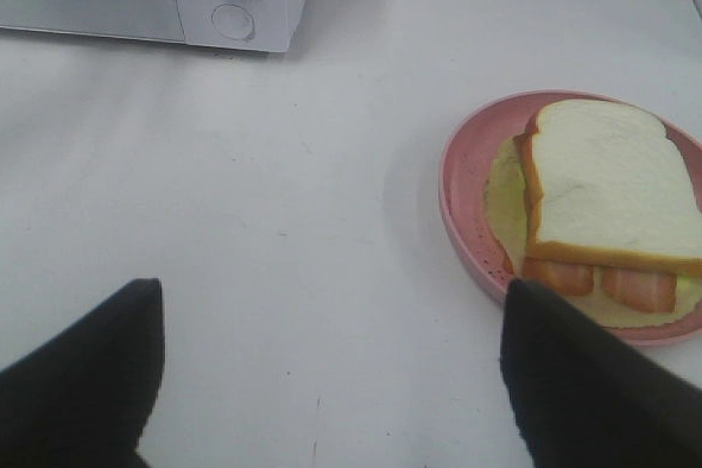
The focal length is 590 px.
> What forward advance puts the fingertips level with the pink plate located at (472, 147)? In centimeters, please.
32.5 cm
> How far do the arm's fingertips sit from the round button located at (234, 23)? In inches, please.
16.6 in
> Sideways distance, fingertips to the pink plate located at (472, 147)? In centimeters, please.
11.1 cm to the right
